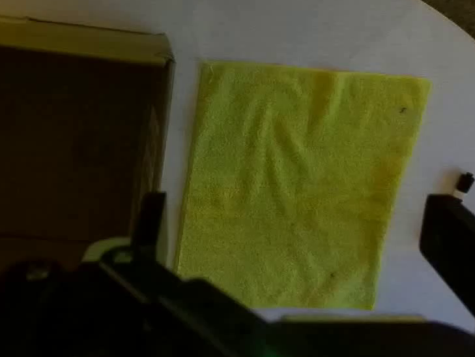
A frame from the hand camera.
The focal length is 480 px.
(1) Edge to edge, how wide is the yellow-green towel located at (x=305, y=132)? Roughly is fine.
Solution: 0.30 m
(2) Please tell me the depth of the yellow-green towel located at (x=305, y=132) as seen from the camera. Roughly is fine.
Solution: 0.65 m
